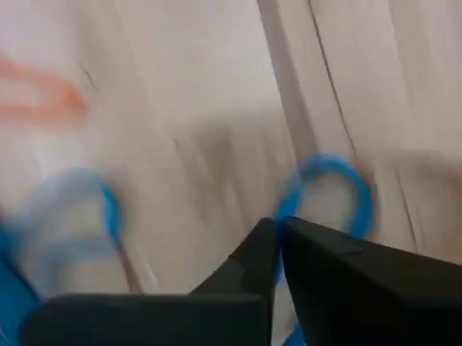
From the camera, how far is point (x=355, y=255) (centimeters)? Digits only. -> 7
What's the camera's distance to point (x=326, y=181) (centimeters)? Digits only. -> 11
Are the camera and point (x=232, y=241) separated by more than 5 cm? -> yep
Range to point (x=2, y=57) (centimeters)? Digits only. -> 11
